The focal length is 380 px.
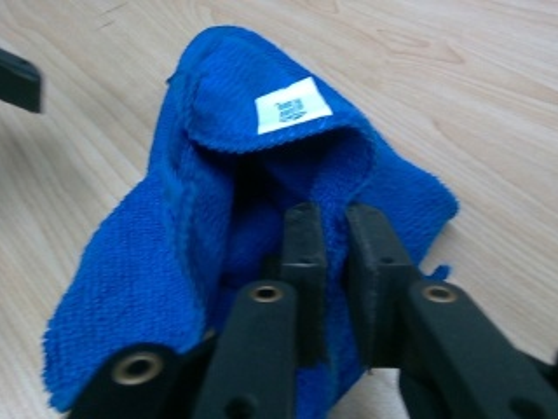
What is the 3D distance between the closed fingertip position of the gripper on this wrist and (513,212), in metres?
0.091

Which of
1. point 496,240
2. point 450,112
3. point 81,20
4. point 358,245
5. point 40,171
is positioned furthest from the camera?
point 81,20

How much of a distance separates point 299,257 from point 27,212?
186 millimetres

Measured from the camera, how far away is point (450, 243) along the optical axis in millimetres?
148

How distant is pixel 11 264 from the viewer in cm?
18.5

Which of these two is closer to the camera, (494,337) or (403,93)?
(494,337)

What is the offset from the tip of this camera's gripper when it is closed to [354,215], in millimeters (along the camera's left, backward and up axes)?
(-5, 15, 5)

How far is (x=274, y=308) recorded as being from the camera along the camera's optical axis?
6.5 cm

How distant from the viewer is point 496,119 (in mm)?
180

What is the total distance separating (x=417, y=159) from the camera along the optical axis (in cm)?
17.6

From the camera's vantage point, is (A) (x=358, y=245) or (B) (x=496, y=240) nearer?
(A) (x=358, y=245)

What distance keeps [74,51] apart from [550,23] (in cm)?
32.7

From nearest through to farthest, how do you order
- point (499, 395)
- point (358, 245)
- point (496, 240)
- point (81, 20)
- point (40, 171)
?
point (499, 395)
point (358, 245)
point (496, 240)
point (40, 171)
point (81, 20)

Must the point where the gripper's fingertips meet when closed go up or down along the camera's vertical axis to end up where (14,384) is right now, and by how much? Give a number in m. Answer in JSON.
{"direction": "down", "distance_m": 0.061}

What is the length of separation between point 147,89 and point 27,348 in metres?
0.162

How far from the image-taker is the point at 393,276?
0.072m

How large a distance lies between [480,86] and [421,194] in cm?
10.1

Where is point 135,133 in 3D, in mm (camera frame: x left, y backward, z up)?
(83, -225, 44)

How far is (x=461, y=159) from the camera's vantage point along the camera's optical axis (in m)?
0.171

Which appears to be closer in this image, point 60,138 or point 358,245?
point 358,245

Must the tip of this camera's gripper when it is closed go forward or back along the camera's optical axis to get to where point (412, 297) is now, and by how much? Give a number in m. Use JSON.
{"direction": "back", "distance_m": 0.046}

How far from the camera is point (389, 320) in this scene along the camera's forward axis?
0.073 meters

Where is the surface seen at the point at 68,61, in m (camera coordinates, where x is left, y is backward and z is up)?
(0.155, -0.288, 0.110)

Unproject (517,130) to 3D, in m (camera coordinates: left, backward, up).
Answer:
(-0.114, -0.174, 0.038)

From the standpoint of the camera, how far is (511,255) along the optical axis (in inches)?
5.54

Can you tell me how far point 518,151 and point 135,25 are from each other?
0.287m

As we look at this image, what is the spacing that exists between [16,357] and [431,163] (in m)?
0.195
